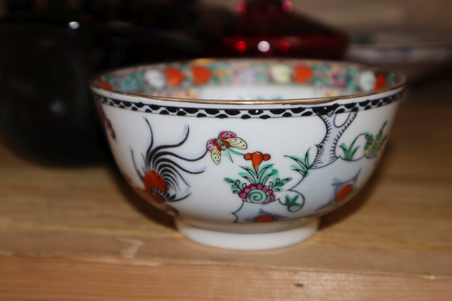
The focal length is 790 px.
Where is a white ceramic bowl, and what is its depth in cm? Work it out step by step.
Position in the image: (247, 140)
Edge pixels: (111, 143), (387, 138)
Size in pixels = sqrt((387 - 111)^2 + (143 - 138)^2) = 276 px
Physical size ≈ 9.7 cm
Depth = focal length * physical size / size in pixels = 790 * 9.7 / 276 = 27.8 cm
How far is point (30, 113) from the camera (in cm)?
36.8
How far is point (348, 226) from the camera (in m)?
0.323
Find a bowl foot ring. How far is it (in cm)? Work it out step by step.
Position in the image: (248, 238)
Edge pixels: (178, 230), (311, 235)
Size in pixels = sqrt((311 - 178)^2 + (235 - 230)^2) = 133 px
Physical size ≈ 5.1 cm
Depth = focal length * physical size / size in pixels = 790 * 5.1 / 133 = 30.3 cm
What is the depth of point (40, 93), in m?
0.363
